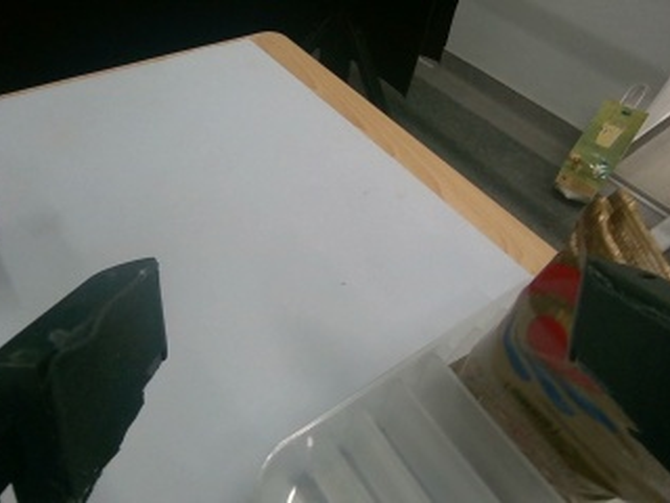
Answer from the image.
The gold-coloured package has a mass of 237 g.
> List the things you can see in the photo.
A white-topped table with a wooden edge, a translucent plastic container, a shiny gold-coloured package, a green bag on the floor and two dark gripper fingers.
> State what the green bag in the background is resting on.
On the floor
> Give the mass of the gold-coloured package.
237 g
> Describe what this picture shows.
Two dark gripper fingers are held over a white tabletop with a wooden edge, near a translucent plastic container and a shiny gold-coloured package, with a green bag on the floor in the background.
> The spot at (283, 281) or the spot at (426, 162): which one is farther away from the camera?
The spot at (426, 162)
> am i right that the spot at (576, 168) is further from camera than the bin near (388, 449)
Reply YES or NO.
YES
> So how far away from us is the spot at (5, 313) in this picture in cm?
29.4 centimeters
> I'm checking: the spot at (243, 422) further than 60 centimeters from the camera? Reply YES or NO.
NO
